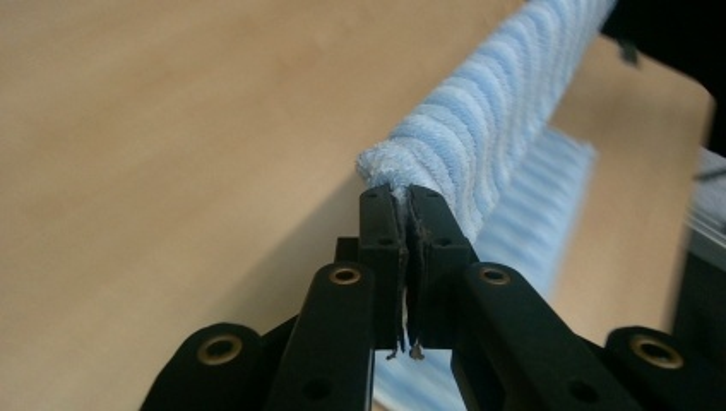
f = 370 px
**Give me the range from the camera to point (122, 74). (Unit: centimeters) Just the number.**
30.0

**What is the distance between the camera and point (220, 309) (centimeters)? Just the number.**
20.8

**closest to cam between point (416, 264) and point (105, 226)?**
point (416, 264)

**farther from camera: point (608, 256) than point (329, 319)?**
yes

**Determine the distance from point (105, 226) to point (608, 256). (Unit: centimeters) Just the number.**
33.5

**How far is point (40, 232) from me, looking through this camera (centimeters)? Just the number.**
21.9

